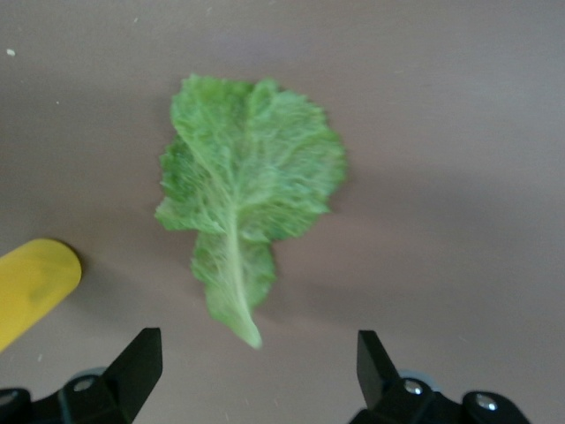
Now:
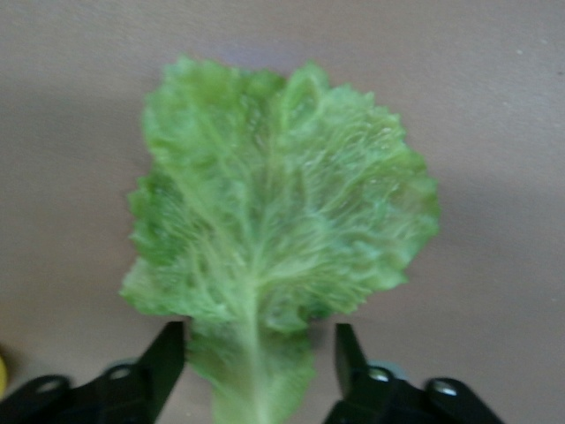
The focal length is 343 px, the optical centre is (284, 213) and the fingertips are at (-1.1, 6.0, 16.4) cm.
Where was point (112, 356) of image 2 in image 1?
[146, 261]
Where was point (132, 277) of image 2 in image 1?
[161, 208]
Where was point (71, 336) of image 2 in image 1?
[121, 247]
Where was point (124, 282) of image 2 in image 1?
[157, 210]
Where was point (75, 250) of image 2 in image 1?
[126, 191]
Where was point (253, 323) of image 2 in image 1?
[235, 234]
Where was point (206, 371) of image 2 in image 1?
[203, 270]
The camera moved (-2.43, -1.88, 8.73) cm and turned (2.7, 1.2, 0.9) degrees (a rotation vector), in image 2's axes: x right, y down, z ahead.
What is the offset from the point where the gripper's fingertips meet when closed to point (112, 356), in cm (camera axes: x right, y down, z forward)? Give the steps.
Match in image 1: (146, 261)
Lens distortion: small
Corrected for the turn = (146, 261) rotated by (-2.7, -1.2, -0.9) degrees = (137, 280)
Disparity in y = 280 − 356 = -76 px
Pixels from centre = 280 − 213 = 67 px
Depth = (focal length × move down − pixels from centre × move ahead) / disparity = (343 × (-1.88) − 67 × 8.73) / (-76) = (-644.84 − 584.91) / (-76) = -1229.75 / (-76) = 16.2 cm
Right of the camera = (x − centre x) × depth / focal length = (112 − 284) × 16.2 / 343 = -8.1 cm
Down from the camera = (y − centre y) × depth / focal length = (356 − 213) × 16.2 / 343 = 6.8 cm
From the fingertips = (right, down, depth) − fingertips = (-8.1, 6.8, 16.2) − (-1.1, 6.0, 16.4) = (-7.0, 0.8, -0.2) cm
Between the fingers? no
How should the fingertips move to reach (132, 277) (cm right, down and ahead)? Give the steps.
Match in image 1: (161, 208)
Lens distortion: small
Corrected for the turn = (161, 208) rotated by (-2.7, -1.2, -0.9) degrees = (153, 226)
Disparity in y = 226 − 277 = -51 px
Pixels from centre = 226 − 213 = 13 px
Depth = (focal length × move down − pixels from centre × move ahead) / disparity = (343 × (-1.88) − 13 × 8.73) / (-51) = (-644.84 − 113.49) / (-51) = -758.33 / (-51) = 14.9 cm
Right of the camera = (x − centre x) × depth / focal length = (132 − 284) × 14.9 / 343 = -6.6 cm
Down from the camera = (y − centre y) × depth / focal length = (277 − 213) × 14.9 / 343 = 2.8 cm
From the fingertips = (right, down, depth) − fingertips = (-6.6, 2.8, 14.9) − (-1.1, 6.0, 16.4) = (-5.5, -3.2, -1.5) cm
Between the fingers? no
